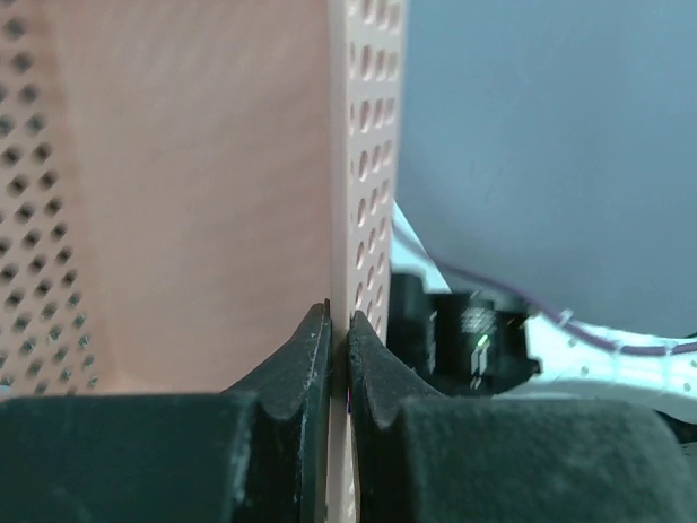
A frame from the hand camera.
How far away does the surface at x=271, y=146 sit from the point where this was shot?
The camera is 194 mm from the surface at x=271, y=146.
Estimate the camera's range to the surface at x=203, y=14.
About 181 mm.
Which has the lower depth value, the surface at x=280, y=8 or the surface at x=162, y=238?
The surface at x=280, y=8, I think.
How far is the surface at x=490, y=52 located from the surface at x=203, y=14?
They're about 542 mm apart.
